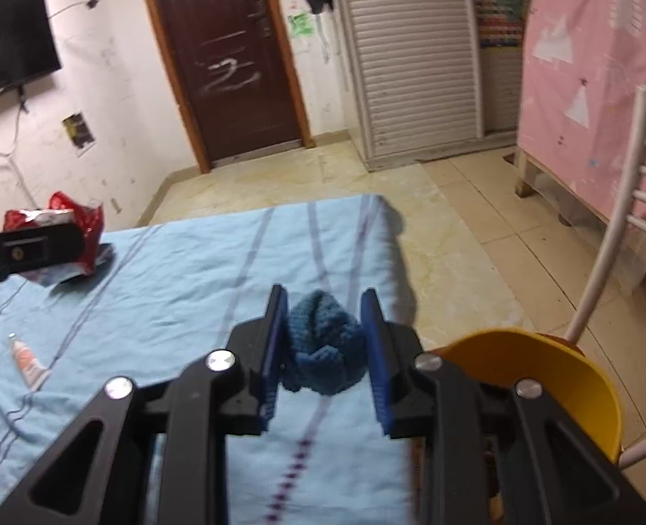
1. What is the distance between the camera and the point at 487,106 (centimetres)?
It's about 174.3 centimetres away.
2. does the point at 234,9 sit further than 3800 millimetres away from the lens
Nope
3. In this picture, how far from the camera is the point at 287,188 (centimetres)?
I'd estimate 200.1 centimetres.
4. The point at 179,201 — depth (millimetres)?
Around 2192 millimetres.
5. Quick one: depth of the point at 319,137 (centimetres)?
It's 239.8 centimetres away.
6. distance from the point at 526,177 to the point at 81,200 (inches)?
Around 87.6 inches.
